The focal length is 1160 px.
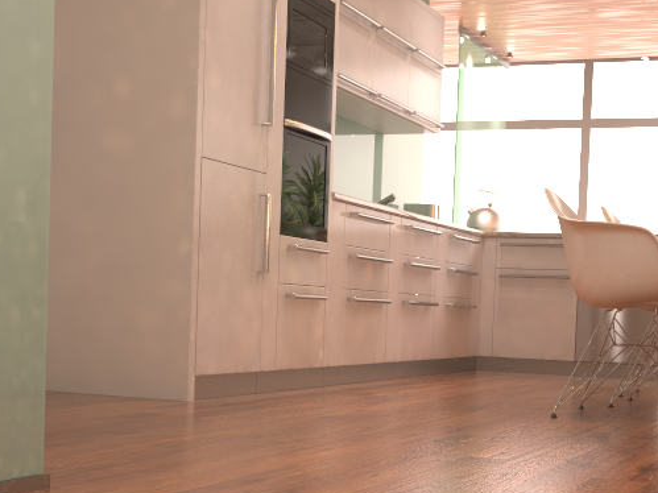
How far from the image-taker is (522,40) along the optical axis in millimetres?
9664

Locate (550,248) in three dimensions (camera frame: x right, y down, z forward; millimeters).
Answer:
(1401, 11, 7320)

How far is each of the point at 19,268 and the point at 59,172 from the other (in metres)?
2.49

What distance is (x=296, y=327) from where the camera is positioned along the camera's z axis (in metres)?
5.09

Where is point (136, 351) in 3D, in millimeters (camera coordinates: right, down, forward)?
(-719, 396, 4412)

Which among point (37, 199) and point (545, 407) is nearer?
point (37, 199)

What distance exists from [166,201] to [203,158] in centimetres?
21

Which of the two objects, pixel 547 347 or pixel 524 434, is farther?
pixel 547 347

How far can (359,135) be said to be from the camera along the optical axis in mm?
7445

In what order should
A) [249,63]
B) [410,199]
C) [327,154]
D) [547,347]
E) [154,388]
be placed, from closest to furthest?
[154,388], [249,63], [327,154], [547,347], [410,199]

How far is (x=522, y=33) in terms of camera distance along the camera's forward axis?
945cm

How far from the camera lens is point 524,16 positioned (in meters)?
8.92

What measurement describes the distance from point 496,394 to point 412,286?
126 centimetres

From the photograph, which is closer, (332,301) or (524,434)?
(524,434)

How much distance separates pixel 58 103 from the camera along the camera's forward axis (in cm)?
462

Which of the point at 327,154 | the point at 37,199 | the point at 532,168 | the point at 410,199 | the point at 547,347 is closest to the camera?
the point at 37,199

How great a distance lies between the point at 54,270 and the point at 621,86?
8.95 meters

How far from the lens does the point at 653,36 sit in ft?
30.4

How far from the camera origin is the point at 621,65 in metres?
12.3

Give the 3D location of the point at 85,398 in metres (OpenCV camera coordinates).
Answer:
(-0.88, 0.56, 4.27)

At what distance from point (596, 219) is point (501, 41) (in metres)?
3.25

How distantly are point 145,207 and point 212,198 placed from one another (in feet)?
0.82

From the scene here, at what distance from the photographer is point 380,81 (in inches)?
266
